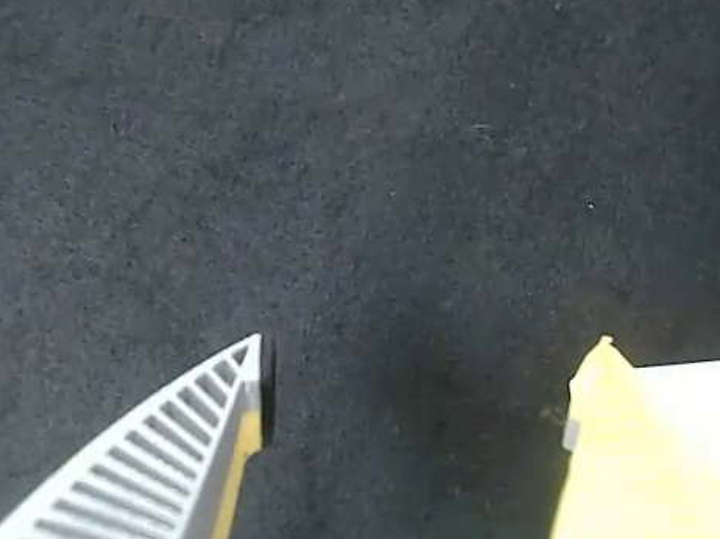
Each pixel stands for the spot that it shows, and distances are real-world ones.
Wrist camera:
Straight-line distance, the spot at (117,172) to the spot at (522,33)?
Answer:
about 101 millimetres
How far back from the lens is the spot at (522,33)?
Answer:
about 168 millimetres
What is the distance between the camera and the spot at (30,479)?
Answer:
about 162 millimetres
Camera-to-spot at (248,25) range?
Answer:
about 167 millimetres
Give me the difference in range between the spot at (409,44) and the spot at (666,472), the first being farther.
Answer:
about 68 millimetres
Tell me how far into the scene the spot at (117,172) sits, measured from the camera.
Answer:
about 165 millimetres
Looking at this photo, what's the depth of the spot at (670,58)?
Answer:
about 168 millimetres
